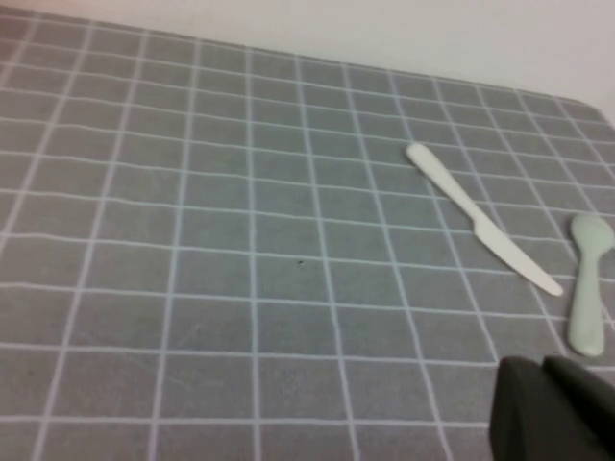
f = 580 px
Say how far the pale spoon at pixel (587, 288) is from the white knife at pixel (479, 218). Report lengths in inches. About 3.8 inches.
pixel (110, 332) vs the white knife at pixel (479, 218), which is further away The white knife at pixel (479, 218).
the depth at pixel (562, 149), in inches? About 24.1 inches.
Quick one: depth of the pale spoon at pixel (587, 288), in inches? About 17.7 inches.
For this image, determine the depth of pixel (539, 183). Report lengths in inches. About 21.7 inches.
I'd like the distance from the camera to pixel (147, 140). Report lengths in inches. About 17.8 inches.
